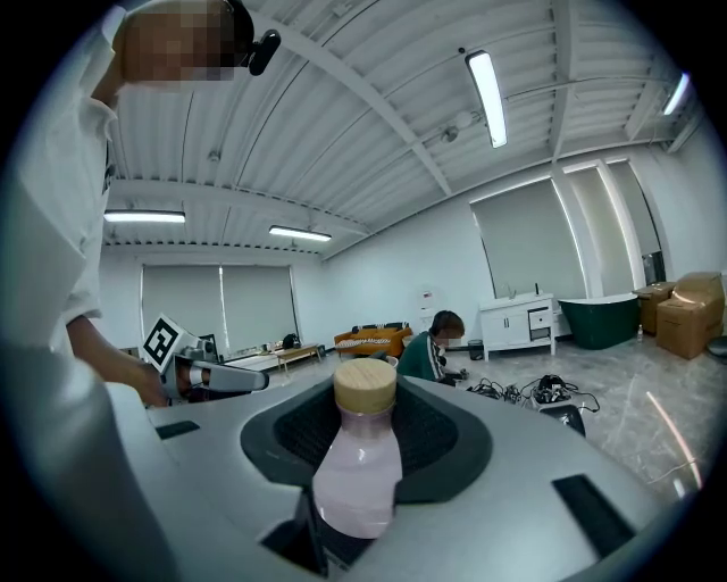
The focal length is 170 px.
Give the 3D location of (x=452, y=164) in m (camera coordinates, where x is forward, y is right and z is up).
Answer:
(2.074, 1.312, 1.909)

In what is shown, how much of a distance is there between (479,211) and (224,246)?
207.44 inches

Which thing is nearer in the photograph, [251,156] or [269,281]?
[251,156]

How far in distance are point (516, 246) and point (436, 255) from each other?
1395 mm

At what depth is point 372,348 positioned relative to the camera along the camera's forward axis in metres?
3.231

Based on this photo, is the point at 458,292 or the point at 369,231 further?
the point at 369,231

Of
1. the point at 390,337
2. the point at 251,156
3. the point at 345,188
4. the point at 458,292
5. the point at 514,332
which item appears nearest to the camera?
the point at 251,156

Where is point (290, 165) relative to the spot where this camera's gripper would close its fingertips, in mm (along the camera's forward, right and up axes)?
(1622, -916, 1593)

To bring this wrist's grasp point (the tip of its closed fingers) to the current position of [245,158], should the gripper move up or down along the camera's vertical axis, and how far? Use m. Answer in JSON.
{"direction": "up", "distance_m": 1.537}

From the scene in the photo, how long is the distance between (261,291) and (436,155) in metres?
4.490

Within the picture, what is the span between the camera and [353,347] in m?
3.535

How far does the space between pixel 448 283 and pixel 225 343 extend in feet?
15.778

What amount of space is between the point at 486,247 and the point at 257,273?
4.952 metres

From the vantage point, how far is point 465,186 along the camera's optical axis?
7.888ft

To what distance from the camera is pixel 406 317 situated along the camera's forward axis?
3.487 m

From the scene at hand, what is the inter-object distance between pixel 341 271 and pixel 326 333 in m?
1.817

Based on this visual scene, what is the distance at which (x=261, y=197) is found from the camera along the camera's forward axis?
6.924 feet

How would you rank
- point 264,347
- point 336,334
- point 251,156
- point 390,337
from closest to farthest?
point 251,156 → point 390,337 → point 264,347 → point 336,334

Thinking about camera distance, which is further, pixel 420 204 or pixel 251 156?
pixel 420 204

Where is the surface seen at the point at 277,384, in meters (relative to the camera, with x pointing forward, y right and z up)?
(2.658, -1.574, -1.684)

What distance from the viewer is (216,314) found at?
10.128ft

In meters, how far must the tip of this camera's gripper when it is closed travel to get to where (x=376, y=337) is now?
3.586

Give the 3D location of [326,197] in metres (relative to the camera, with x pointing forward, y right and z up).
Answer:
(2.537, -0.629, 1.516)

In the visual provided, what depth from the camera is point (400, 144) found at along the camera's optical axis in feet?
5.571

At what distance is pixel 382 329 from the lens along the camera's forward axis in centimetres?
376.0

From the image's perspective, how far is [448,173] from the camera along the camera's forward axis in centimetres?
228.6

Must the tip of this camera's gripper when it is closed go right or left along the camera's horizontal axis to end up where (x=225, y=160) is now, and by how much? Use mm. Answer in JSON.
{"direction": "left", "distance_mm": 1567}
